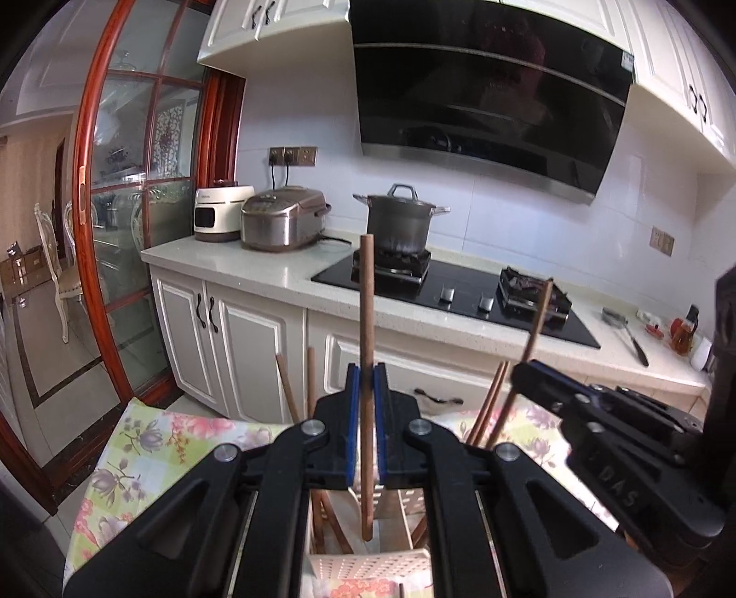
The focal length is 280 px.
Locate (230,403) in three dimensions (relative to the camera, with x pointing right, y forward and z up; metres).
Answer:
(-0.551, 1.008, -0.406)

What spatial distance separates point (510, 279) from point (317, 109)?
1051 millimetres

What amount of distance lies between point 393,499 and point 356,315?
0.462 metres

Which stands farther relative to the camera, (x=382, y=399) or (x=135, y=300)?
(x=135, y=300)

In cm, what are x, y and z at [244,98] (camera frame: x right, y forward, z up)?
(-63.6, 109.1, 106.7)

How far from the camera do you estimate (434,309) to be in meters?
0.651

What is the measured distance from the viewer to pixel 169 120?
866mm

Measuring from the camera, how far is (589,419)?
8.5cm

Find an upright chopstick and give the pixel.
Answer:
(366, 322)

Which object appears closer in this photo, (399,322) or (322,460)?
(322,460)

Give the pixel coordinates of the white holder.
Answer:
[368, 561]

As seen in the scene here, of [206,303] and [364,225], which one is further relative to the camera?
[364,225]

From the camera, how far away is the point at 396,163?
103.2 centimetres

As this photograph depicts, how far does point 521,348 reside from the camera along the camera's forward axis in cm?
54.1

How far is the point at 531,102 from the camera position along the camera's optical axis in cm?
60.0

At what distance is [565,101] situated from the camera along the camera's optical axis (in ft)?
1.761

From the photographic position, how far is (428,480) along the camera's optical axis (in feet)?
0.204

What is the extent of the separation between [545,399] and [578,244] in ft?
3.752

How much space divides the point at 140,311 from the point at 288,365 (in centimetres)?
90.3
